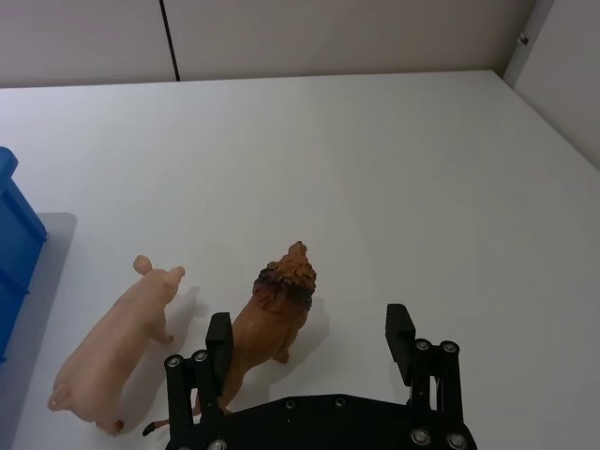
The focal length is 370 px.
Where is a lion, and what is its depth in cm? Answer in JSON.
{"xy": [273, 320], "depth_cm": 18.6}
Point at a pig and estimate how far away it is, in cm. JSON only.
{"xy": [117, 352], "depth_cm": 18.1}
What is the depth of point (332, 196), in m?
0.33
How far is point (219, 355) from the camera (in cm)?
15.1
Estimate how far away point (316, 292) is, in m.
0.27
